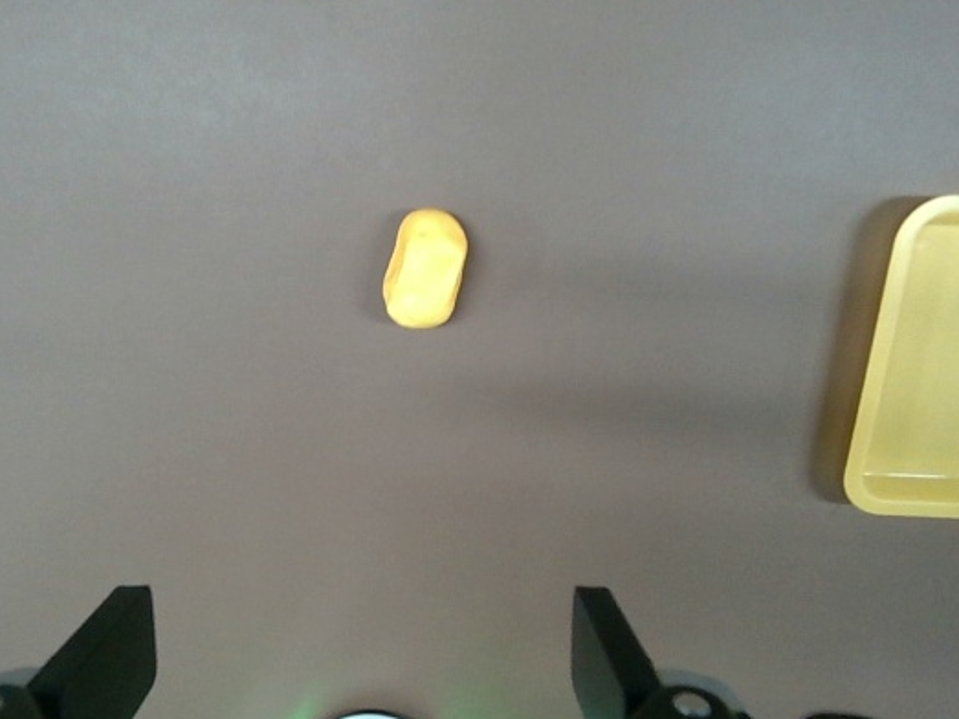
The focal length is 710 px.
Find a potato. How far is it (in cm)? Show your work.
Position in the image: (426, 272)
Opposite edges: (409, 327), (444, 211)
Size in pixels = sqrt((444 - 409)**2 + (327 - 211)**2) = 121 px
Actual size ~ 9.4 cm
Depth = focal length * actual size / size in pixels = 710 * 9.4 / 121 = 55.2 cm
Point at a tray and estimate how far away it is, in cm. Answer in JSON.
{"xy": [921, 367], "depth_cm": 57.8}
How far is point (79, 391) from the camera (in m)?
0.638
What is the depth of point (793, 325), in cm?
57.9
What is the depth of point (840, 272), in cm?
56.4
